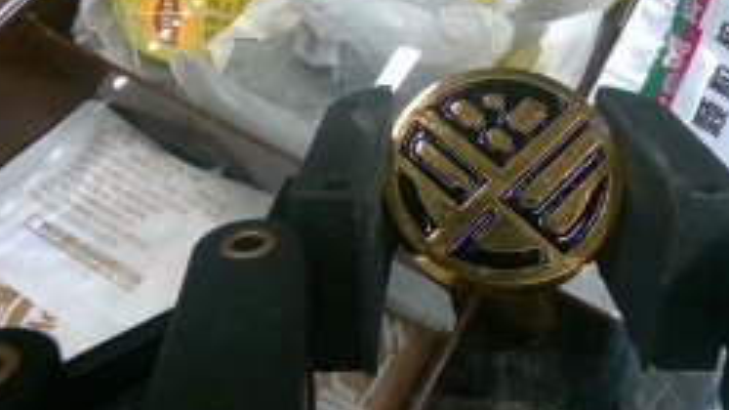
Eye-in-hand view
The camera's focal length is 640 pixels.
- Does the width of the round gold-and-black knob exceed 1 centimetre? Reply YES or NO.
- YES
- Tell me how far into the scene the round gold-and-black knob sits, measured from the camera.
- 7.8 centimetres
